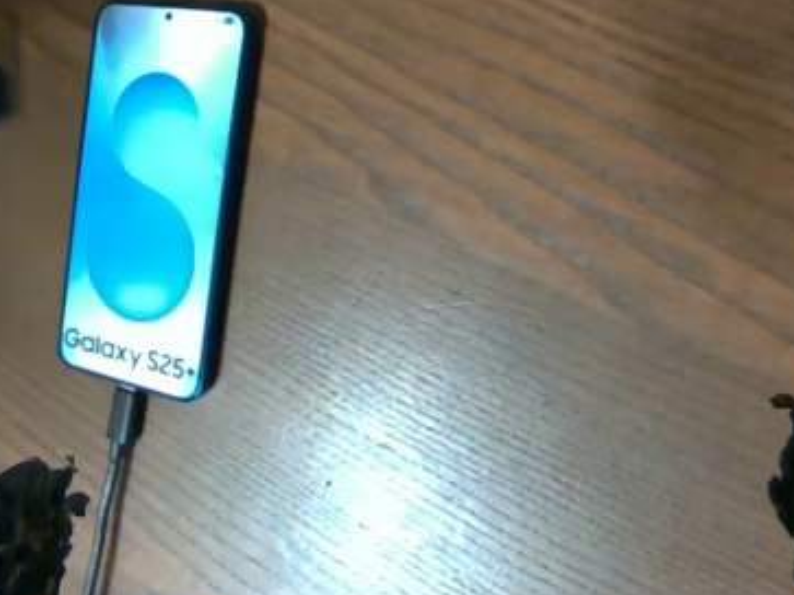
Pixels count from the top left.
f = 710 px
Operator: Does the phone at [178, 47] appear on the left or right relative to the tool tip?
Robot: left
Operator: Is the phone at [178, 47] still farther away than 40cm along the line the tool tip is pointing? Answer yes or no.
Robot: no
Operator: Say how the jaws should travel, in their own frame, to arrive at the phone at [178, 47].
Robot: 8.8cm left, 2.4cm up, 21.6cm forward
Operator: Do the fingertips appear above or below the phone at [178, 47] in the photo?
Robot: below
